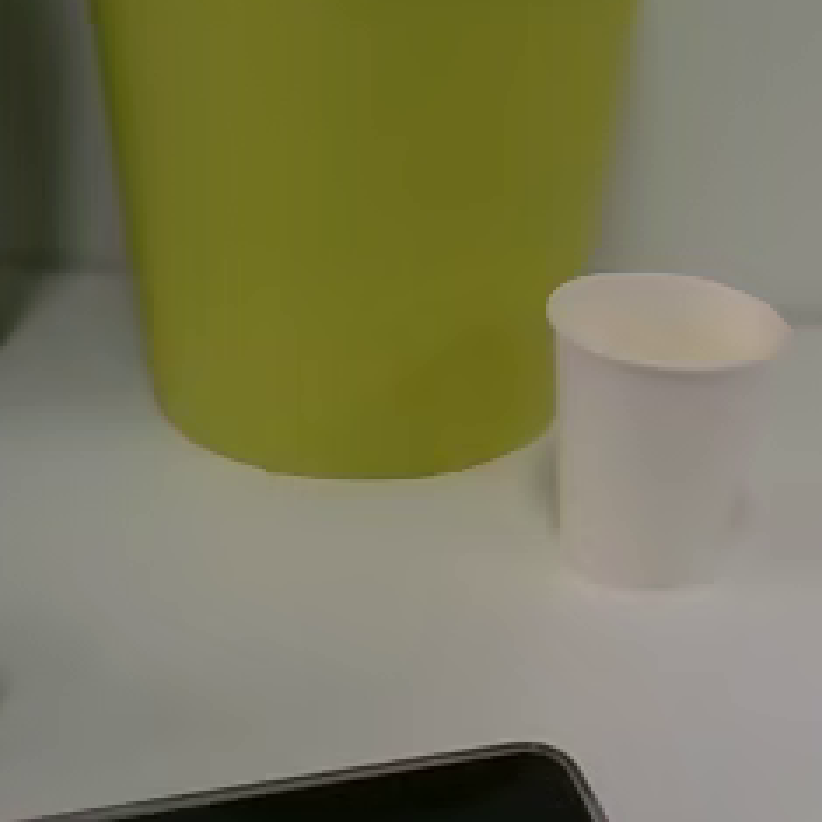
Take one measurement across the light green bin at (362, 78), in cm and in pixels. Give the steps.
Actual span ≈ 16.4 cm
Opposite edges: (105, 85), (611, 125)
Span in pixels = sqrt((611 - 105)^2 + (125 - 85)^2) = 508 px
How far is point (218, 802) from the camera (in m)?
0.280
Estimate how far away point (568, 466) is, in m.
0.424
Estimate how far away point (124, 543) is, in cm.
42.9
